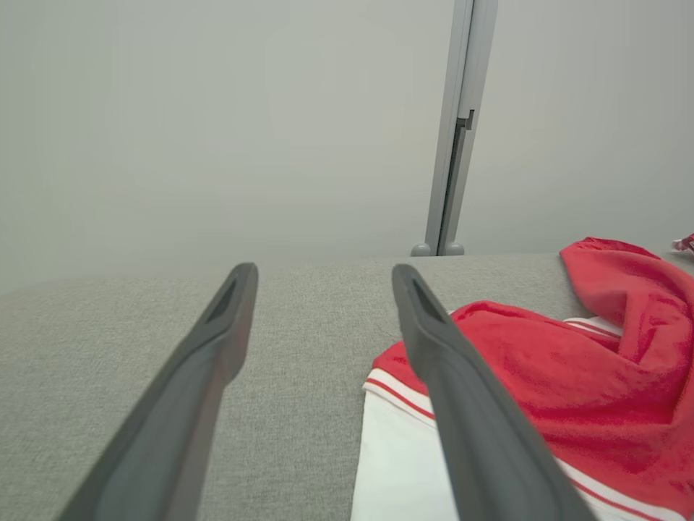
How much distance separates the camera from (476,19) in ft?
1.818

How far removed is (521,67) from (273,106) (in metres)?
0.423

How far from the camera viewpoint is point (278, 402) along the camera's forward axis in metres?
0.236

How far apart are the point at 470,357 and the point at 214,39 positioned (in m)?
0.629

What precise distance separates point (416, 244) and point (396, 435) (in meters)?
0.554

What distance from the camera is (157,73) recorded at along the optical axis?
545 mm

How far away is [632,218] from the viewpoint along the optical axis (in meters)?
0.752

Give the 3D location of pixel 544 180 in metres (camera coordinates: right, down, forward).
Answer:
(0.385, -0.156, 0.694)

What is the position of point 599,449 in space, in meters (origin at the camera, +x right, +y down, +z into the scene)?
(0.134, 0.100, 0.190)

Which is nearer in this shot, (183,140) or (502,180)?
(183,140)

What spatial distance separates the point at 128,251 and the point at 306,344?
22.68 inches

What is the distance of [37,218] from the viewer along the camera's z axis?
640mm

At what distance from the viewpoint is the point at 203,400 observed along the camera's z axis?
0.220 feet

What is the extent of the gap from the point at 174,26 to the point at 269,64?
0.151 meters

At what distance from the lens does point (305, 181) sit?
652 millimetres

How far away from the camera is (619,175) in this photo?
702 mm

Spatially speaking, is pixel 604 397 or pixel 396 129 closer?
pixel 604 397

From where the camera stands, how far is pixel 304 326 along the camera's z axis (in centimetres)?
30.8

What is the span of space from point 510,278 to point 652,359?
0.186 m

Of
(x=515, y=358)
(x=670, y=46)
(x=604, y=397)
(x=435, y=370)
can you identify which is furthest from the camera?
(x=670, y=46)

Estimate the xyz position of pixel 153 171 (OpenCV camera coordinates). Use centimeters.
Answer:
(-34.8, -16.1, 61.9)

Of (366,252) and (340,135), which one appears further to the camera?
(366,252)

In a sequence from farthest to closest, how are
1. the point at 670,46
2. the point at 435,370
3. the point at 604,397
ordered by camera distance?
the point at 670,46 > the point at 604,397 > the point at 435,370
